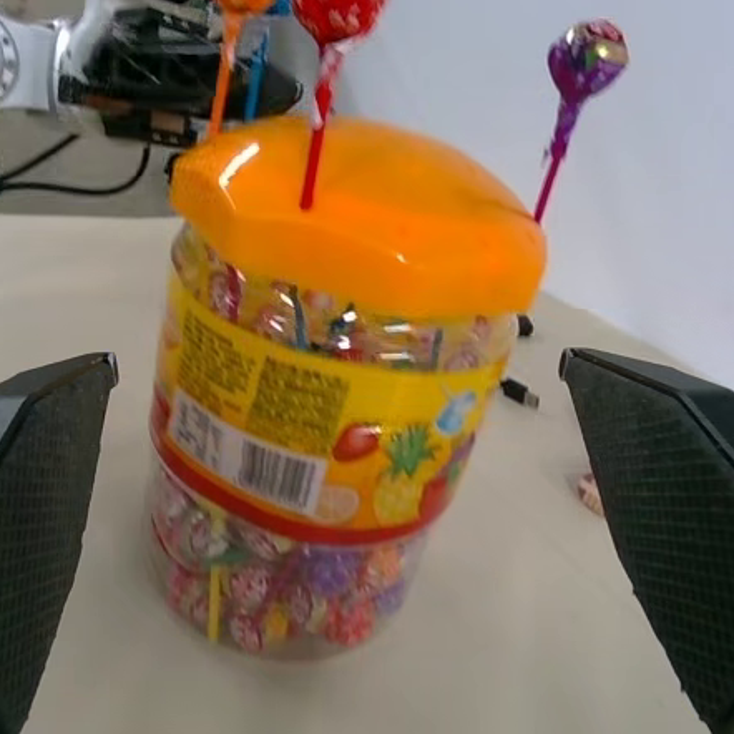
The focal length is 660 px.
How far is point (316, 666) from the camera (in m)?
0.275
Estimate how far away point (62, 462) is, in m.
0.080
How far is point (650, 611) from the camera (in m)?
0.078
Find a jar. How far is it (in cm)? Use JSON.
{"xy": [339, 336], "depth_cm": 20.7}
